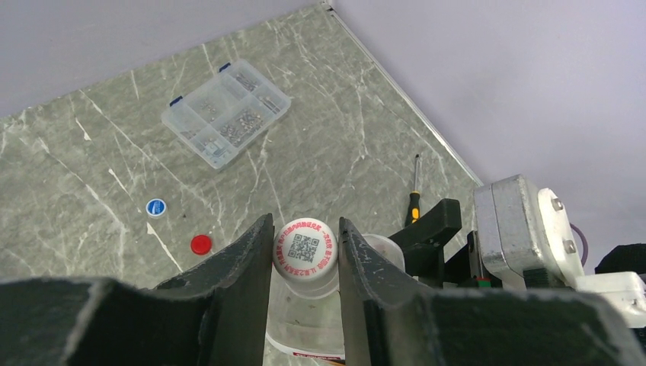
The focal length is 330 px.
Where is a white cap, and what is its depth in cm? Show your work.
Location: (305, 247)
Edges: (305, 218), (305, 297)
Size in the image = 297 - 218 = 79 px
True size ≈ 3.7 cm
Depth = focal length * true size / size in the image = 330 * 3.7 / 79 = 15.5 cm
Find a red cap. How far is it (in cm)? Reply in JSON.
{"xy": [200, 243], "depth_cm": 53.0}
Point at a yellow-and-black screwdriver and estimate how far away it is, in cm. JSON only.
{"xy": [414, 205], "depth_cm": 66.5}
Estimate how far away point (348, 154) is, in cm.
68.4
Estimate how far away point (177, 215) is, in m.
0.543
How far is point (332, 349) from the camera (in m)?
0.175
